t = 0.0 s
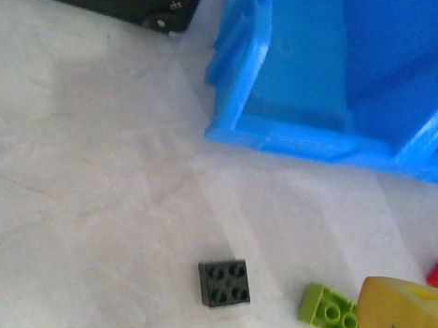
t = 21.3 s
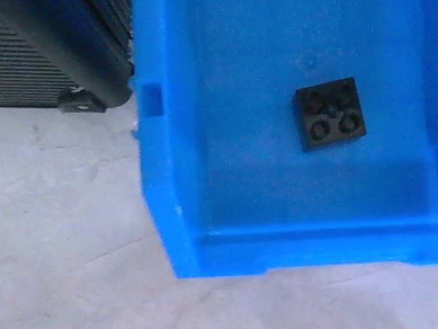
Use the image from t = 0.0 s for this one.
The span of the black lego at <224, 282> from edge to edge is 35 mm.
